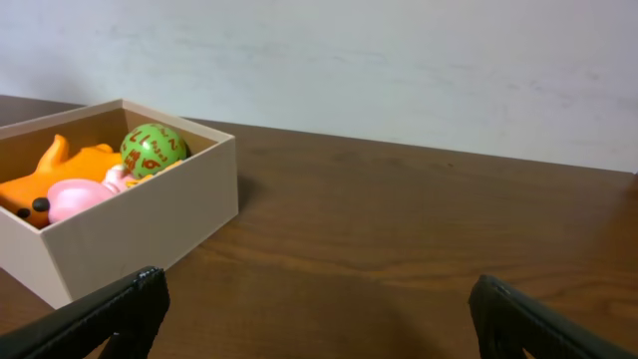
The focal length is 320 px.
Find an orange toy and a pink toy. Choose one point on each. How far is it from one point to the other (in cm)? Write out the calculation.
Orange toy: at (23, 190), depth ≈ 29.3 cm
Pink toy: at (74, 194), depth ≈ 28.4 cm
Difference across the image ≈ 5.3 cm
Depth difference = 29.3 − 28.4 = 0.9 cm
Total distance = √(difference across the image² + depth difference²) = √(5.3² + 0.9²) = 5.4 cm
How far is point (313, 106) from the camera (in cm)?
59.5
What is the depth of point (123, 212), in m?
0.246
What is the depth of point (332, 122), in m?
0.607
